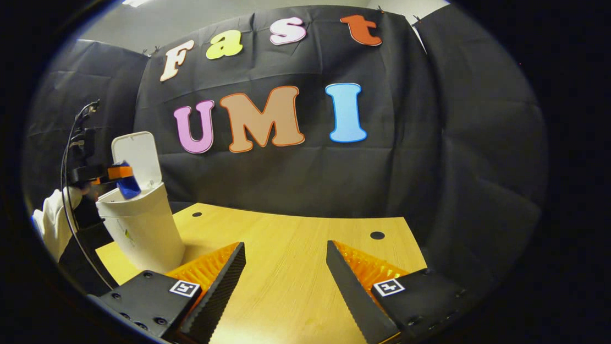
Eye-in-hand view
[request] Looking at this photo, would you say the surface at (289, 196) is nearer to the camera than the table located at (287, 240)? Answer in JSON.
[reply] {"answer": false}
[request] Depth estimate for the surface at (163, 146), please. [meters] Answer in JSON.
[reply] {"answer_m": 0.852}
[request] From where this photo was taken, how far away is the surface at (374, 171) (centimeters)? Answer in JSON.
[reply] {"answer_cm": 76.9}
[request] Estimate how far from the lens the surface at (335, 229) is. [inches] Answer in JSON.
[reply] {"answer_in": 26.7}
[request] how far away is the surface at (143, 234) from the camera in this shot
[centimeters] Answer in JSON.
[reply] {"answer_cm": 28.1}
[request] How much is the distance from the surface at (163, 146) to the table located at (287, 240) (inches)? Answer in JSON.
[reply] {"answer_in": 38.0}
